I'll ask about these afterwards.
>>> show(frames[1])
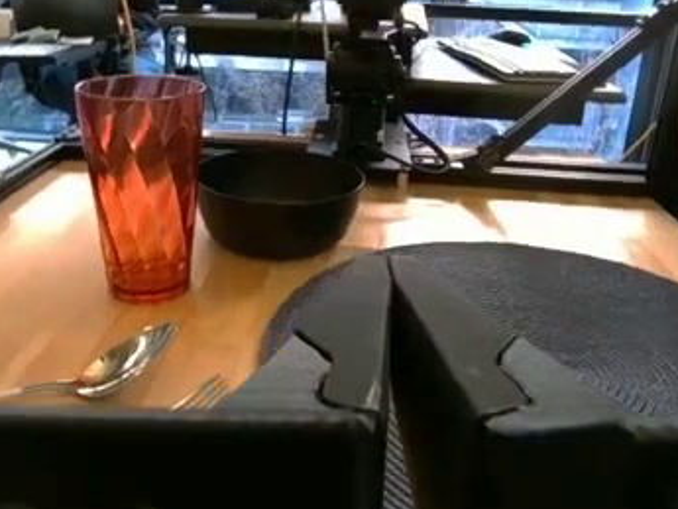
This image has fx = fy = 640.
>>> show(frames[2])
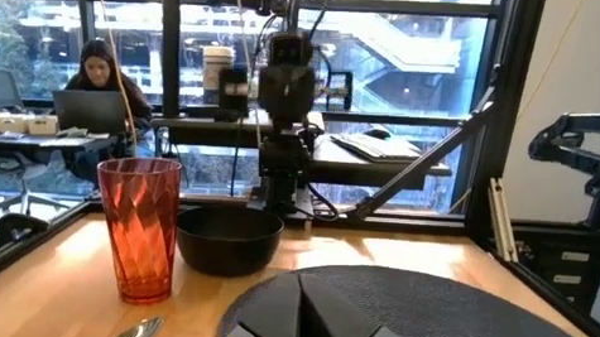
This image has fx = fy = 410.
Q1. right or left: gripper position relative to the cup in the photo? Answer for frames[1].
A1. right

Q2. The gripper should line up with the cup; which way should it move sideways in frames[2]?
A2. left

